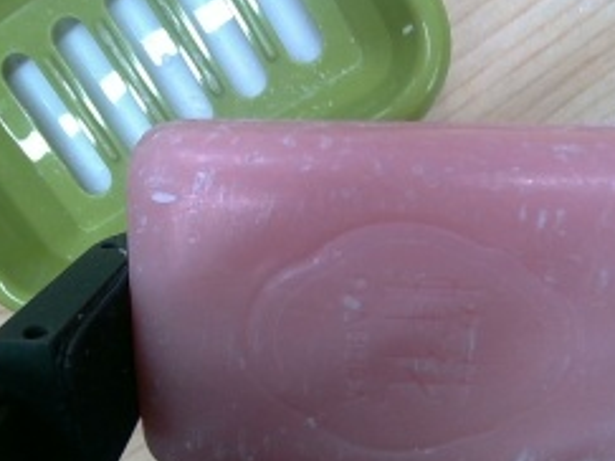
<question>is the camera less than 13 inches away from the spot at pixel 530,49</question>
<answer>Yes</answer>
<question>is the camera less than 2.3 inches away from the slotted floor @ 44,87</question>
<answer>No</answer>
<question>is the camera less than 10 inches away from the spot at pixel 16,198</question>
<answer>Yes</answer>
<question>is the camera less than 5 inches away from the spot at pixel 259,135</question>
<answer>Yes</answer>
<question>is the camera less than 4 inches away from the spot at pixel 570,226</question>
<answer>Yes</answer>
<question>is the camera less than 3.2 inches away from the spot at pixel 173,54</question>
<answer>No</answer>
